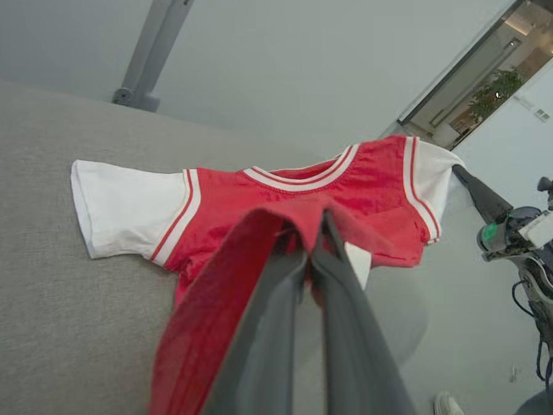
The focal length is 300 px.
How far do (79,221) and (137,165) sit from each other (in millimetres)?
114

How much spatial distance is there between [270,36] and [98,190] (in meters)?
0.648

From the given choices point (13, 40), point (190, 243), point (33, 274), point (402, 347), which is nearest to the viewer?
point (33, 274)

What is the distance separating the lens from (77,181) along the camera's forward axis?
31.0cm

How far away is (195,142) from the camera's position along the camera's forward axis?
49.1 cm

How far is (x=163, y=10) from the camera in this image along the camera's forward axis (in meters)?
0.618

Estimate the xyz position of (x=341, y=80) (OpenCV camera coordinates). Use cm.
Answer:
(22.4, -43.1, 98.7)

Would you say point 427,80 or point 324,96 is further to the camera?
point 427,80

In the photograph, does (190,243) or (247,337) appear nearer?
(247,337)

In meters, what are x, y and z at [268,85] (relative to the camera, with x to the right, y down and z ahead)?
(-0.020, -0.366, 0.889)

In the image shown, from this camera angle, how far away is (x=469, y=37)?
1047mm

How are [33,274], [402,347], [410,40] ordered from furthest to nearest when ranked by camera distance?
[410,40] → [402,347] → [33,274]

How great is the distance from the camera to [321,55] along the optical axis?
0.876 m

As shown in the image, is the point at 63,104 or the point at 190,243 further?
the point at 63,104

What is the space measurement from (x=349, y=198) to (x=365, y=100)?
0.896 m

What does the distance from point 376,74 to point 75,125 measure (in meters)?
0.968

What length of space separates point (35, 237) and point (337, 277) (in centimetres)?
28.8

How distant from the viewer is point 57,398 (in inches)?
8.21

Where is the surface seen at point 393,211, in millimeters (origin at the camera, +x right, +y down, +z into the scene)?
(132, 4, 327)

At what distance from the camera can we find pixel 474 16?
0.979 metres

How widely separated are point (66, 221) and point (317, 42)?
798mm

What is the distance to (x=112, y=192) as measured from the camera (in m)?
0.315

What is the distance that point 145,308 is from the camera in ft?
0.903
